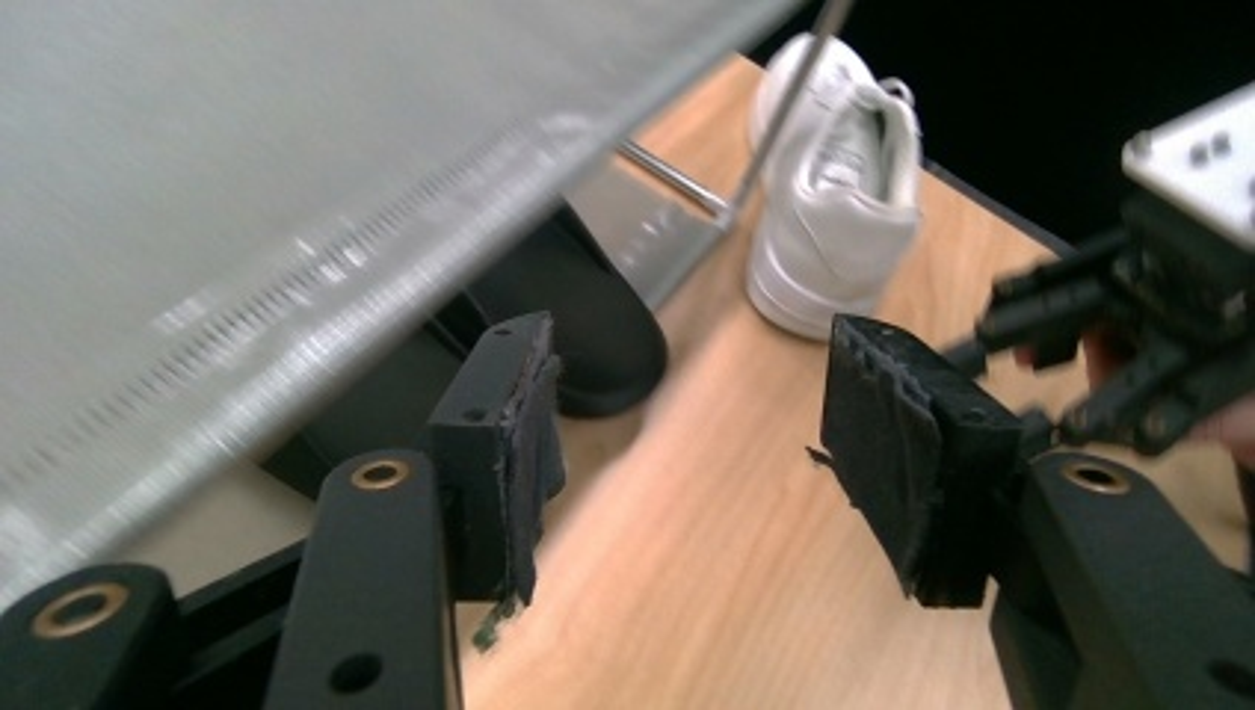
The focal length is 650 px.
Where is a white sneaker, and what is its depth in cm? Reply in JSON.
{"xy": [839, 226], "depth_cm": 34.4}
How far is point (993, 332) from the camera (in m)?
0.27
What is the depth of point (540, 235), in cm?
36.3
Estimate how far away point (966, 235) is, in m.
0.50
